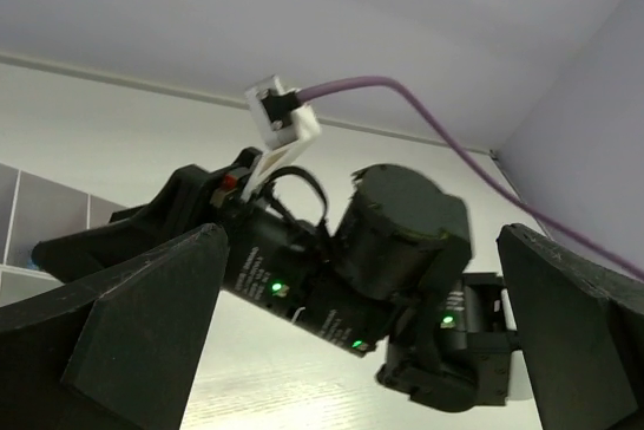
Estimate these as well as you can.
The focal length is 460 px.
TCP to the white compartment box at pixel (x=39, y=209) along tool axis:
147 mm
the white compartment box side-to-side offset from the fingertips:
284 mm to the left
